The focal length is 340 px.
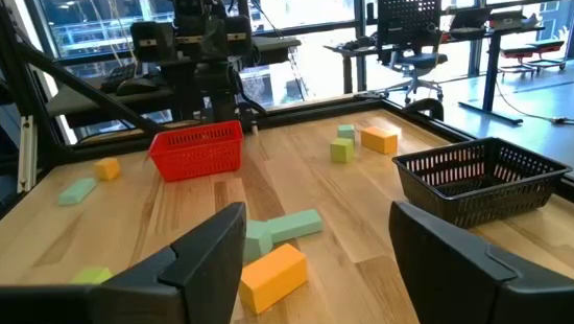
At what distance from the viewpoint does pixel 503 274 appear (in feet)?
0.20

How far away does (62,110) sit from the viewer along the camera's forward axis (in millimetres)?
881

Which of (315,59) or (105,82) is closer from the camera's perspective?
(105,82)

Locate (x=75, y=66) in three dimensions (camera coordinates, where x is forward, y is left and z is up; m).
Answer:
(3.289, 2.068, 0.936)

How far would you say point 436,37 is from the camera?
2.51 m

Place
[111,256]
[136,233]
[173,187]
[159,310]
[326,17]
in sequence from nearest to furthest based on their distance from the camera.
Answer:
[159,310], [111,256], [136,233], [173,187], [326,17]

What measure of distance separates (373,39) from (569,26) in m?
3.22

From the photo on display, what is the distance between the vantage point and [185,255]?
7.0 cm

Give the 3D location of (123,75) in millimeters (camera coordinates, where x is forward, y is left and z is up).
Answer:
(1138, 552, 291)

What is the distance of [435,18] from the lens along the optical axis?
96.57 inches

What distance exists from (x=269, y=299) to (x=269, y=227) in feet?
0.34

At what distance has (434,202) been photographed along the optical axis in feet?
1.19

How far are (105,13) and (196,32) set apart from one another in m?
3.27

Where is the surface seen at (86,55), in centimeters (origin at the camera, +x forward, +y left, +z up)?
(326.6, 195.3, 103.1)

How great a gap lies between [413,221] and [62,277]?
413 millimetres

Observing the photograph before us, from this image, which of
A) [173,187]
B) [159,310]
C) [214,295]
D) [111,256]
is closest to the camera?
[159,310]

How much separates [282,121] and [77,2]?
331.5cm

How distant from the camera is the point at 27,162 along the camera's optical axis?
61.4cm

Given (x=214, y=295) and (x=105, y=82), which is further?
(x=105, y=82)

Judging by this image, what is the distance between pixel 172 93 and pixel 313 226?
72.1 cm

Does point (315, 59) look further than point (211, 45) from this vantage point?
Yes

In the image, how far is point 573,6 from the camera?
3.96 m

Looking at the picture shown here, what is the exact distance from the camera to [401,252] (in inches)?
3.78
